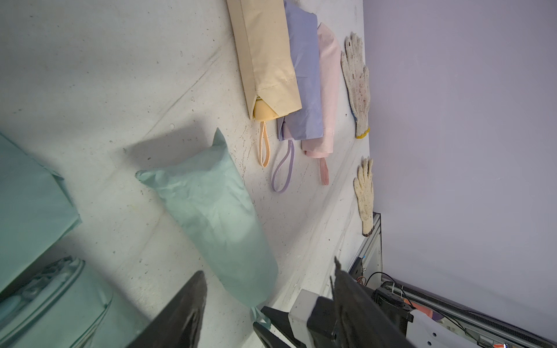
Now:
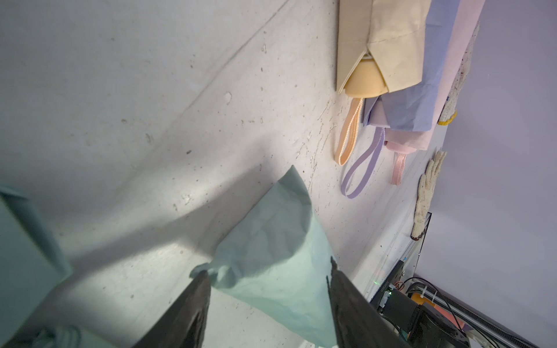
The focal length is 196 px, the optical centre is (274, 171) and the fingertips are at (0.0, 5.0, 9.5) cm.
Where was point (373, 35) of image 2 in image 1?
[257, 86]
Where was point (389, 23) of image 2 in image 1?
[264, 80]
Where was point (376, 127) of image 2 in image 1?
[288, 140]
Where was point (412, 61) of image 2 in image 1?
[288, 98]
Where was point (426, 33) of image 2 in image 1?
[297, 81]
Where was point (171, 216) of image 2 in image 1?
[139, 198]
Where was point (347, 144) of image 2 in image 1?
[265, 151]
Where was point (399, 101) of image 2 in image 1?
[294, 121]
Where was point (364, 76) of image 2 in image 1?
[261, 109]
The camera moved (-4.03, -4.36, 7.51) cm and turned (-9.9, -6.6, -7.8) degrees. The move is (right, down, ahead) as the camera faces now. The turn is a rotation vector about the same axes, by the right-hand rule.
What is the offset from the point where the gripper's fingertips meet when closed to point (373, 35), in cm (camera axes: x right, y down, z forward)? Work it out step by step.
Match in image 1: (257, 86)
Lens distortion: small
Without the rotation = (257, 86) rotated by (9.9, 6.6, 7.8) degrees = (294, 42)
Shift in x = 294 - 373 = -79 px
Pixels from centre = 294 - 274 = 20 px
Depth = (focal length * move right - pixels from centre * move ahead) / shift = (196 * (-4.03) - 20 * 7.51) / (-79) = (-789.88 - 150.2) / (-79) = -940.08 / (-79) = 11.9 cm
Right of the camera: about 6.0 cm
Down from the camera: about -7.8 cm
From the fingertips = (right, down, depth) - fingertips = (6.0, -7.8, 11.9) - (0.0, 5.0, 9.5) = (6.0, -12.8, 2.4) cm
Between the fingers? no
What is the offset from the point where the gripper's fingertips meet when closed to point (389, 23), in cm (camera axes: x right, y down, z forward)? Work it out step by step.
Match in image 1: (264, 80)
Lens distortion: small
Without the rotation = (264, 80) rotated by (9.9, 6.6, 7.8) degrees = (303, 35)
Shift in x = 303 - 389 = -86 px
Pixels from centre = 303 - 274 = 29 px
Depth = (focal length * move right - pixels from centre * move ahead) / shift = (196 * (-4.03) - 29 * 7.51) / (-86) = (-789.88 - 217.79) / (-86) = -1007.67 / (-86) = 11.7 cm
Right of the camera: about 6.9 cm
Down from the camera: about -8.3 cm
From the fingertips = (right, down, depth) - fingertips = (6.9, -8.3, 11.7) - (0.0, 5.0, 9.5) = (6.9, -13.3, 2.2) cm
Between the fingers? no
